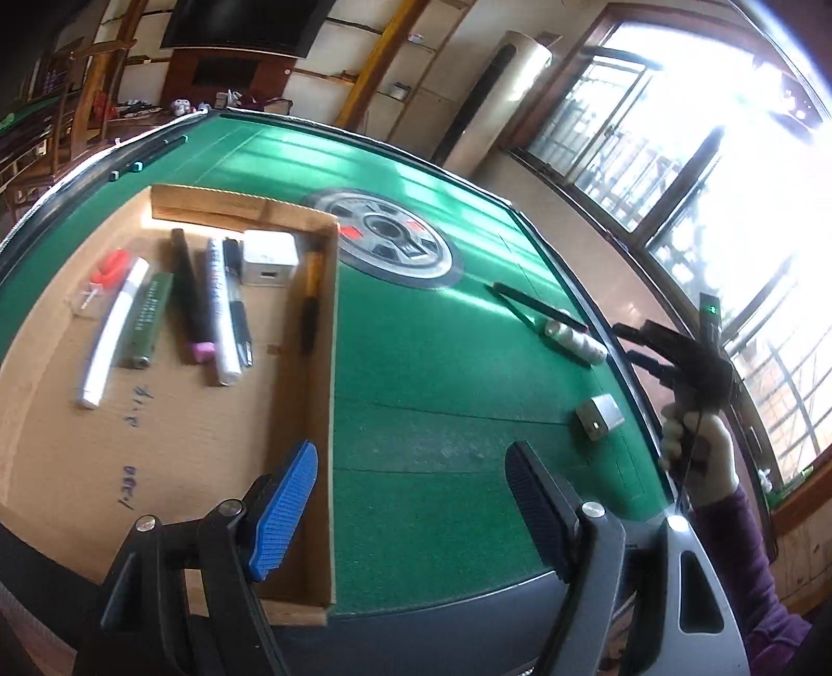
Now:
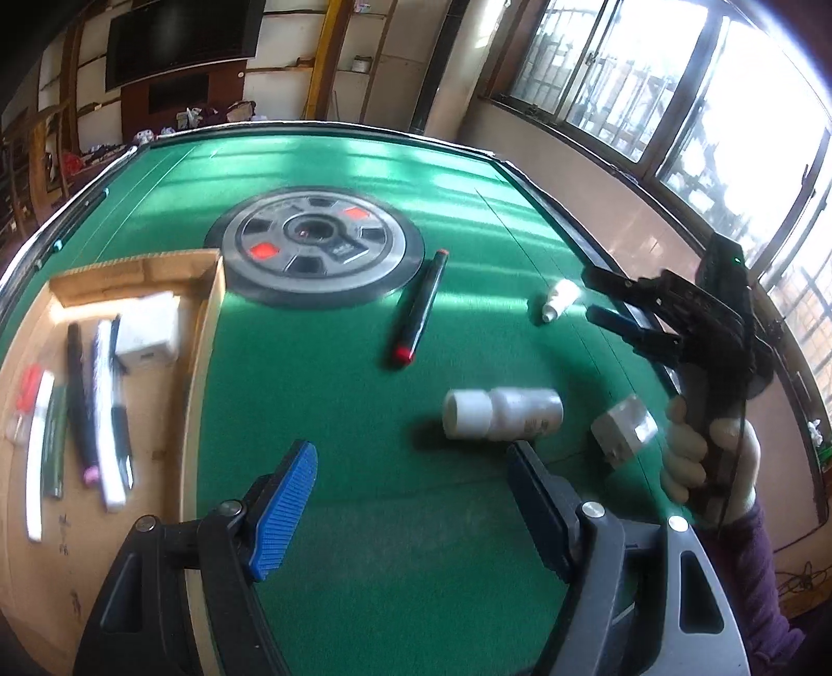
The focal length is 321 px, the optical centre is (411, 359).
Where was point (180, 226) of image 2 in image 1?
[270, 190]
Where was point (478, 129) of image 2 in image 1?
[492, 177]
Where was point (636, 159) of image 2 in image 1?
[630, 229]
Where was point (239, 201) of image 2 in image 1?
[320, 187]
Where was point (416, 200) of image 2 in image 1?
[455, 228]
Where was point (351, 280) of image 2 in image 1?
[416, 271]
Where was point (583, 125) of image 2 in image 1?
[589, 191]
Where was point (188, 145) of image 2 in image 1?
[257, 125]
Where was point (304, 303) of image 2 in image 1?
[387, 277]
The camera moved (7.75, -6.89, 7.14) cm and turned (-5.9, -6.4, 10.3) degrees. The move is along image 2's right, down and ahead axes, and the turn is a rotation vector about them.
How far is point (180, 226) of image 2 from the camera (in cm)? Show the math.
In image 1: (270, 190)
Lens distortion: too large to triangulate
Depth ≈ 26.4 cm
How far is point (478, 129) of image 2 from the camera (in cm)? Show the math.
In image 1: (492, 177)
Lens distortion: too large to triangulate
Depth ≈ 166.4 cm
